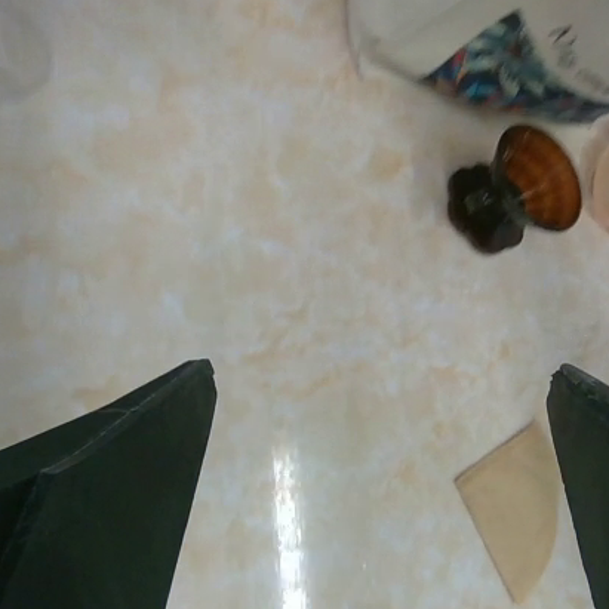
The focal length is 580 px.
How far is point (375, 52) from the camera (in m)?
0.53
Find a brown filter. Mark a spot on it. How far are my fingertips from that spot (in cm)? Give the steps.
Where the fingertips would meet: at (377, 379), depth ≈ 14.9 cm
Brown filter: at (532, 163), depth ≈ 55.7 cm
Ahead = object depth − fingertip depth = 55.7 − 14.9 = 40.8 cm
Right of the fingertips ≈ 15.2 cm
Down from the fingertips ≈ -15.5 cm
Straight-line distance = √(ahead² + right² + down²) = √(40.8² + 15.2² + (-15.5)²) = 46.2 cm
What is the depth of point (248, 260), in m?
0.44
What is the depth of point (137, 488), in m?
0.10
